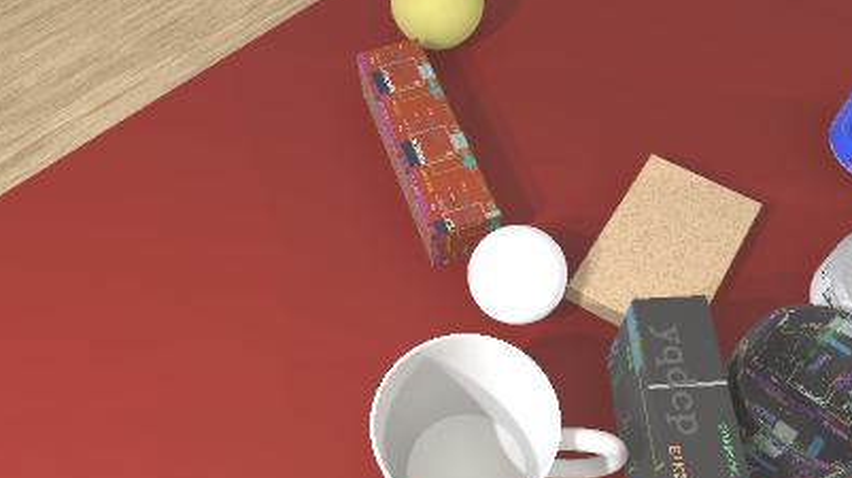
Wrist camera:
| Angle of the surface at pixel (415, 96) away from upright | 90° |
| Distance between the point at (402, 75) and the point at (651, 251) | 20 cm |
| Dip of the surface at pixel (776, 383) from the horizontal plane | 0° |
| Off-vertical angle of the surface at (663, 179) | 90° |
